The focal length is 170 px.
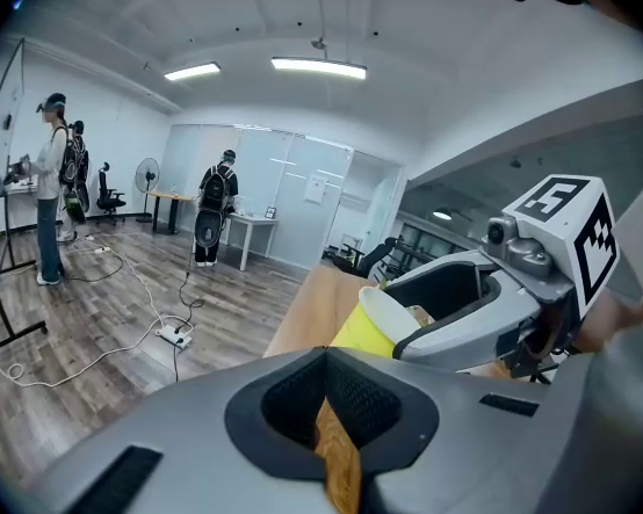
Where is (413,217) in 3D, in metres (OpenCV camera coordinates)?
(2.665, -1.161, 4.698)

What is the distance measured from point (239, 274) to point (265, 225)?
126.7 cm

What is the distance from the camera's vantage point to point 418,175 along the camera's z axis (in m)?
2.535

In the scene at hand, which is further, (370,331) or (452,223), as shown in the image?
(452,223)

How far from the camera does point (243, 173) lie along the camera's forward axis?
10.129 feet

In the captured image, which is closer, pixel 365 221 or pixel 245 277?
pixel 245 277

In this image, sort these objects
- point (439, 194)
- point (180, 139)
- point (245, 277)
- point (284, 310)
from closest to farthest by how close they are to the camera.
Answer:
1. point (284, 310)
2. point (245, 277)
3. point (180, 139)
4. point (439, 194)

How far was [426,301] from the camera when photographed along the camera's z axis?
163 millimetres

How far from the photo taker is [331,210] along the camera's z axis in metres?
3.144

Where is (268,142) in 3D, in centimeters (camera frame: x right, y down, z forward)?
(-100.0, -219.7, 295.5)

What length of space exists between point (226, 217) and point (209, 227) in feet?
1.129

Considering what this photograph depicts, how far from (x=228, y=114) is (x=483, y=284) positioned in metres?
4.597

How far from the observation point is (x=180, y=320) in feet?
3.747

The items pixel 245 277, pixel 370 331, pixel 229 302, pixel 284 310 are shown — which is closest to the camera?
pixel 370 331

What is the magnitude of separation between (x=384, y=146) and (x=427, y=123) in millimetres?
1055

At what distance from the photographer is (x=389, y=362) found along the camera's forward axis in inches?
3.12

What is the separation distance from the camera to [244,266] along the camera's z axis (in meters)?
2.407

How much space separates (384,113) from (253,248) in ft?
11.794

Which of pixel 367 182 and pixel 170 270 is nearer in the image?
pixel 170 270

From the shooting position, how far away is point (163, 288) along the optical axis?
140.2 cm

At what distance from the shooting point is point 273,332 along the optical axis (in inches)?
55.82

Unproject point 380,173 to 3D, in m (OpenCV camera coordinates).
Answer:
(1.145, -1.651, 3.190)

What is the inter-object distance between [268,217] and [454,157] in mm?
2952
